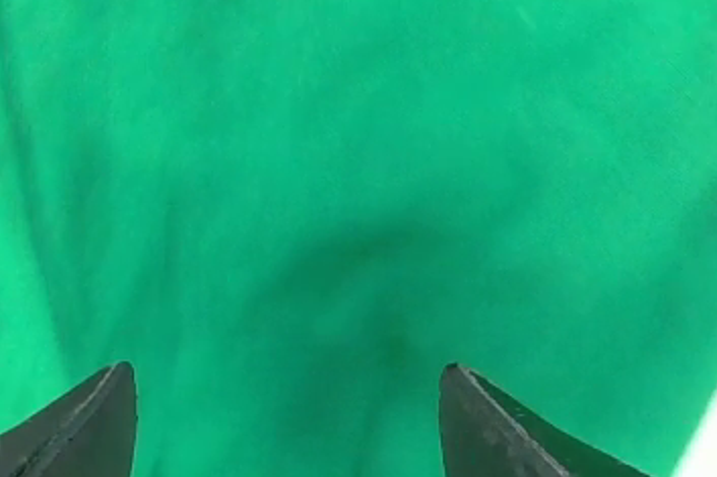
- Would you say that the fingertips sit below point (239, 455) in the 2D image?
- no
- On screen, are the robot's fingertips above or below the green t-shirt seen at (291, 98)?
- below
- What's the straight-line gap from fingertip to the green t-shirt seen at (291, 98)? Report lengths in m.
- 0.065 m
